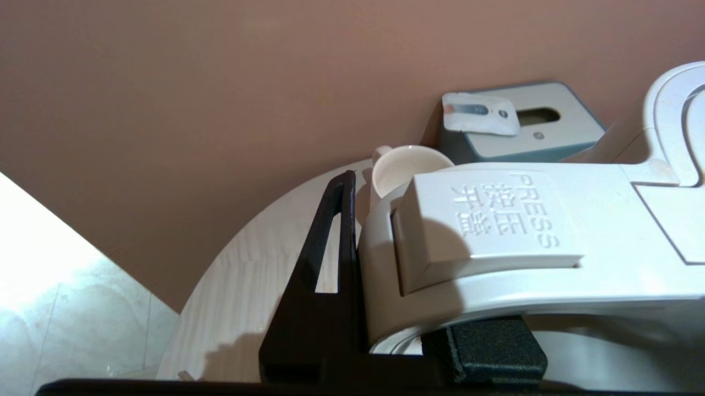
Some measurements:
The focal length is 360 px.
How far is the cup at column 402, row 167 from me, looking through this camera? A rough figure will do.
45 centimeters
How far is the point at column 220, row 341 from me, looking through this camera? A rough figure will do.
39 centimeters
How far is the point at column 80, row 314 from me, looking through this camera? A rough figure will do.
119 centimeters
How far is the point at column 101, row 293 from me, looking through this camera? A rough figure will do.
123 centimeters
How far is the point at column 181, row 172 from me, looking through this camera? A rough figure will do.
47 centimeters
